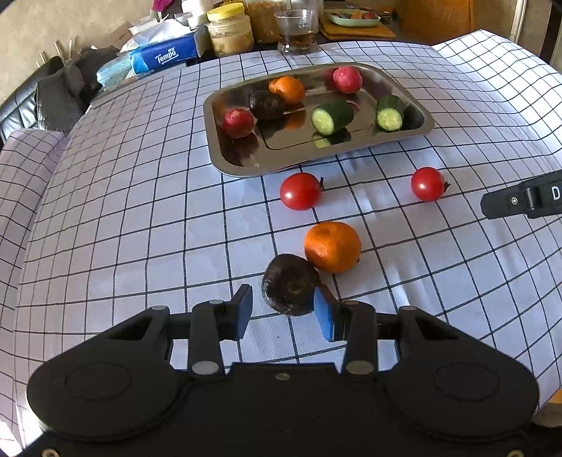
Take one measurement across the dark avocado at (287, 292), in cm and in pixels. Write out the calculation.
Physical size: about 4.1 cm
Endpoints: (282, 313), (298, 256)
Size in pixels = sqrt((298 - 282)^2 + (313 - 256)^2) = 59 px
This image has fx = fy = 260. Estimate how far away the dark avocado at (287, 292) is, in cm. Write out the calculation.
Depth = focal length * physical size / size in pixels = 260 * 4.1 / 59 = 18.1 cm
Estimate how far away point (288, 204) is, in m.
0.226
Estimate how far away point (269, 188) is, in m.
0.257
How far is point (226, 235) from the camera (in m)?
0.234
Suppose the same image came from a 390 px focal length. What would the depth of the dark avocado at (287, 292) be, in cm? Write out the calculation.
Depth = focal length * physical size / size in pixels = 390 * 4.1 / 59 = 27.1 cm
